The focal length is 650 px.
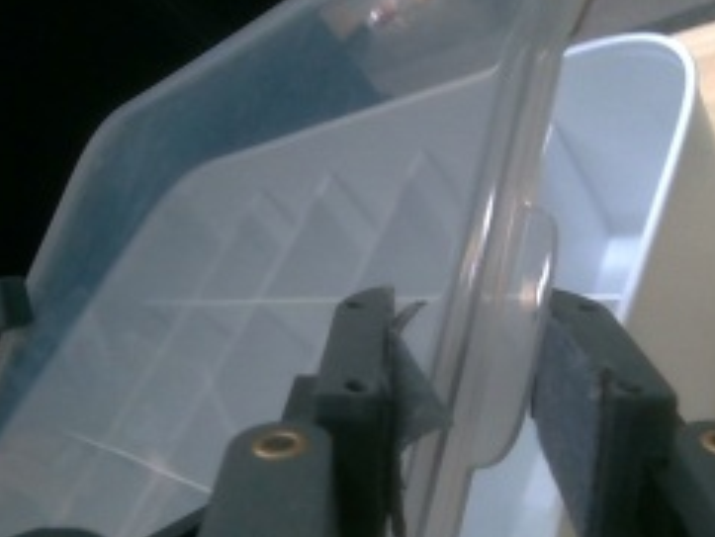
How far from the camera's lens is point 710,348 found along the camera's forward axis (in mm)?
173

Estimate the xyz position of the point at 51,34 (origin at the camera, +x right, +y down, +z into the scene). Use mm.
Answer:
(-548, -422, 1221)

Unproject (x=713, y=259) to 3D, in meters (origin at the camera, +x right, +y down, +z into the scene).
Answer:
(0.098, -0.002, 0.170)

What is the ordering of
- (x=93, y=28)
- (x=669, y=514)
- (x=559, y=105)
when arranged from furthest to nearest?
1. (x=93, y=28)
2. (x=559, y=105)
3. (x=669, y=514)

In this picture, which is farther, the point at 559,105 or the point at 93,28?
the point at 93,28

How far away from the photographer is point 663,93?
0.194 m

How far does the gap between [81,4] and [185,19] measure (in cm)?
19.3

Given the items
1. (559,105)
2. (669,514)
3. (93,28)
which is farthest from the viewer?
(93,28)

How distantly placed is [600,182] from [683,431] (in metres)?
0.180

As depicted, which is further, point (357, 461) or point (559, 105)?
point (559, 105)

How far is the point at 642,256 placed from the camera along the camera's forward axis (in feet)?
0.445

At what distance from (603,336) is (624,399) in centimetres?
1.5

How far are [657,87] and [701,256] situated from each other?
0.204 feet

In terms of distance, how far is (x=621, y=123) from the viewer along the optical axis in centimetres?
21.4

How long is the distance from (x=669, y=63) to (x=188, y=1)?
1.322 m

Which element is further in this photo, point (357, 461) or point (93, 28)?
point (93, 28)

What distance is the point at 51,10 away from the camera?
122.1 cm

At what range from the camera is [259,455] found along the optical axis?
7.1 centimetres

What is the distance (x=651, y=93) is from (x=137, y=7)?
1.319 metres

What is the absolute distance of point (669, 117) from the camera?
20.0 centimetres

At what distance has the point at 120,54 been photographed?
1.299m

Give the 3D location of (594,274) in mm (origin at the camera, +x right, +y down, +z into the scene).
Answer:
(92, 2, 242)

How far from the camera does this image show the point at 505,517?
0.685ft
